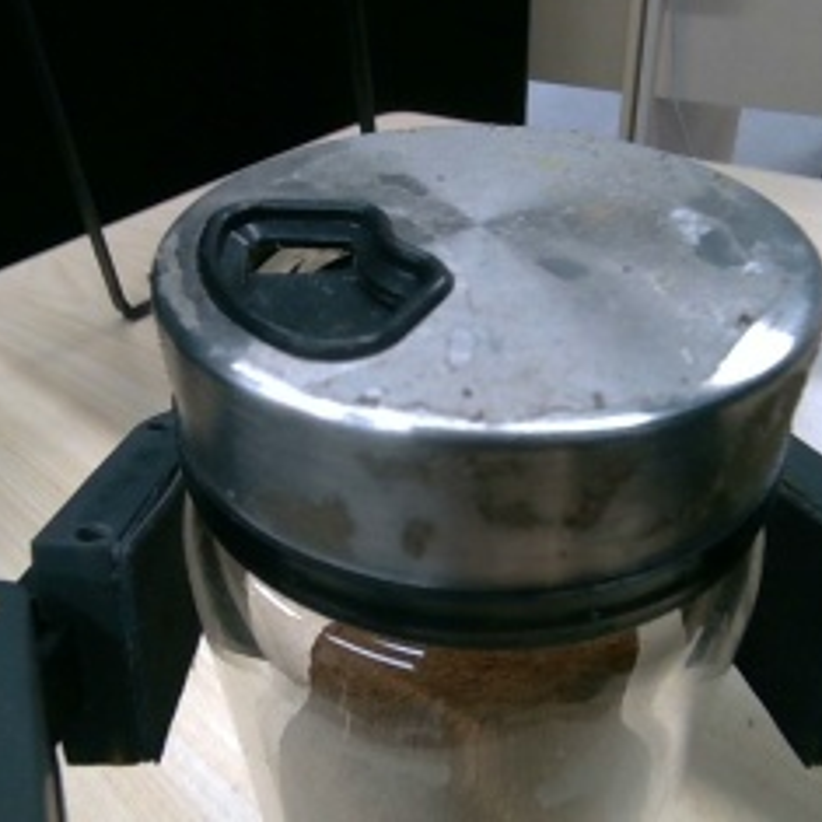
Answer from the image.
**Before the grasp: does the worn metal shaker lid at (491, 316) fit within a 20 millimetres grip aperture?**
No

